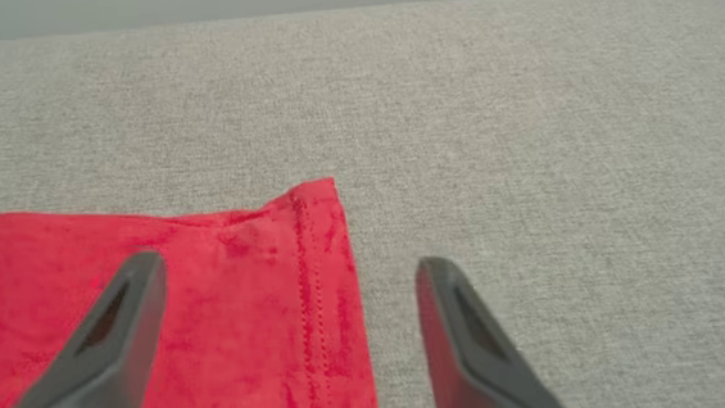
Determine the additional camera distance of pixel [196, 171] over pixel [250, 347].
about 6.1 cm
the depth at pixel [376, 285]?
about 20.4 cm
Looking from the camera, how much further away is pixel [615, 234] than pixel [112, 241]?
about 3.1 cm
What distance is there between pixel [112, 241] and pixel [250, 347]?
about 6.1 cm
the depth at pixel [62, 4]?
about 54.3 cm
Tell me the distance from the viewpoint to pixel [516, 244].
about 22.2 cm
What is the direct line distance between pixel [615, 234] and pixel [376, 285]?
about 8.6 cm
